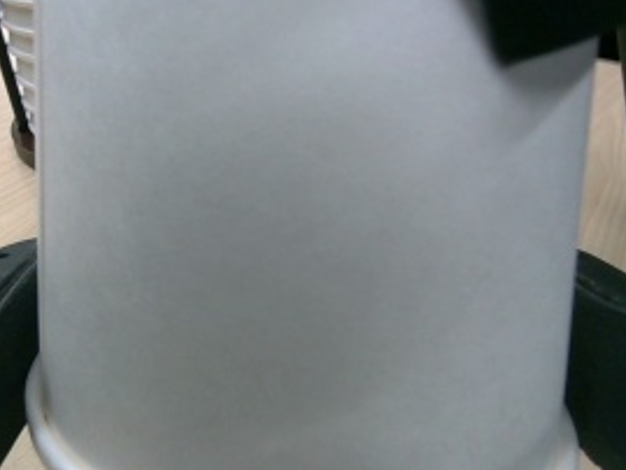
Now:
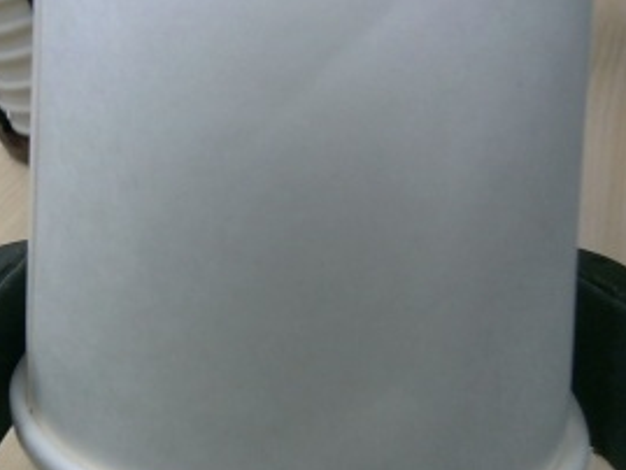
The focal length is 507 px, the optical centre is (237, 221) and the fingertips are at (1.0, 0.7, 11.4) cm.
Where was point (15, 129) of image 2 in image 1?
[30, 130]
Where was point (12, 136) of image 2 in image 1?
[26, 136]
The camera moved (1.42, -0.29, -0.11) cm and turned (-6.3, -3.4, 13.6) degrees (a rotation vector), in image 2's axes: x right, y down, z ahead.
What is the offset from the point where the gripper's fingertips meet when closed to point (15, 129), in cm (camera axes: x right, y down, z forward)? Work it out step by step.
Match in image 1: (30, 130)
Lens distortion: small
Corrected for the turn = (30, 130) rotated by (6.3, 3.4, -13.6) degrees = (38, 123)
Shift in x = 38 - 15 = 23 px
Pixels from centre = 38 - 237 = -199 px
Depth = (focal length × move right - pixels from centre × move ahead) / shift = (507 × 1.42 - (-199) × (-0.11)) / 23 = (719.94 - 21.89) / 23 = 698.05 / 23 = 30.3 cm
Right of the camera ≈ -13.4 cm
Down from the camera ≈ -5.6 cm
From the fingertips = (right, down, depth) - fingertips = (-13.4, -5.6, 30.3) - (1.0, 0.7, 11.4) = (-14.4, -6.3, 18.9) cm
Between the fingers? no
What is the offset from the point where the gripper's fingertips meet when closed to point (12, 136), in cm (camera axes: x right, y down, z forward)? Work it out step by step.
Match in image 1: (26, 136)
Lens distortion: small
Corrected for the turn = (26, 136) rotated by (6.3, 3.4, -13.6) degrees = (36, 130)
Shift in x = 36 - 12 = 24 px
Pixels from centre = 36 - 237 = -201 px
Depth = (focal length × move right - pixels from centre × move ahead) / shift = (507 × 1.42 - (-201) × (-0.11)) / 24 = (719.94 - 22.11) / 24 = 697.83 / 24 = 29.1 cm
Right of the camera = (x - centre x) × depth / focal length = (12 - 237) × 29.1 / 507 = -12.9 cm
Down from the camera = (y - centre y) × depth / focal length = (136 - 221) × 29.1 / 507 = -4.9 cm
From the fingertips = (right, down, depth) - fingertips = (-12.9, -4.9, 29.1) - (1.0, 0.7, 11.4) = (-13.9, -5.6, 17.7) cm
Between the fingers? no
